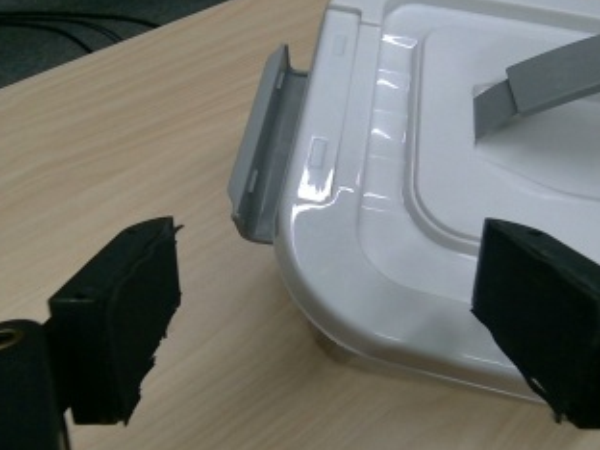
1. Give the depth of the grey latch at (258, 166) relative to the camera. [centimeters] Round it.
15 centimeters.
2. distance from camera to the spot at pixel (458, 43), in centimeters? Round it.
17 centimeters.
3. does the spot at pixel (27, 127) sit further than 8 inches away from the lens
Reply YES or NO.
YES.
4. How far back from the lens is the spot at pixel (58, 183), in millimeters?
271 millimeters.
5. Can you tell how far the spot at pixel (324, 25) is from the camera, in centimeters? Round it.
17 centimeters.
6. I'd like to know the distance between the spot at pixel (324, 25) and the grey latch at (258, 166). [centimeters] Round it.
6 centimeters.
